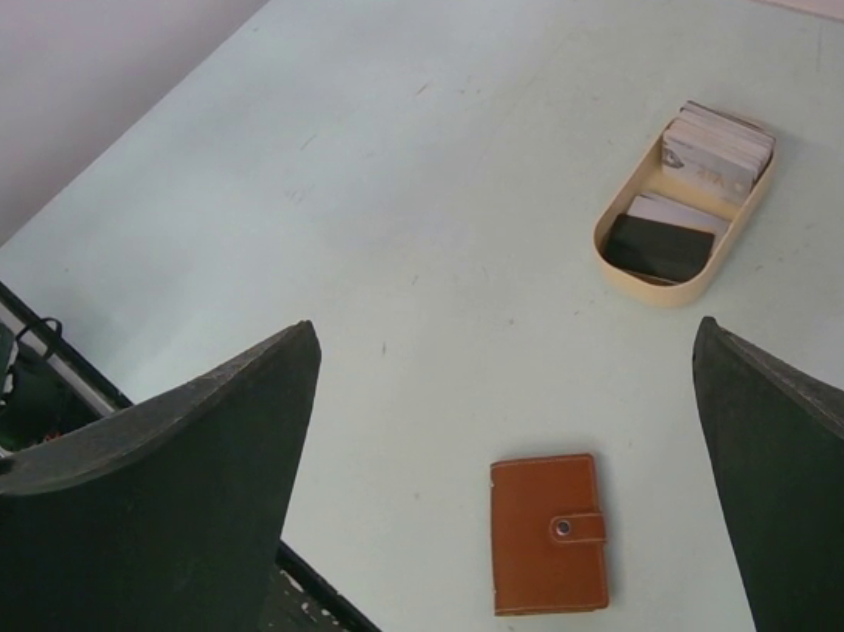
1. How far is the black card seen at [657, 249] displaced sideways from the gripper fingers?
right by 0.127 m
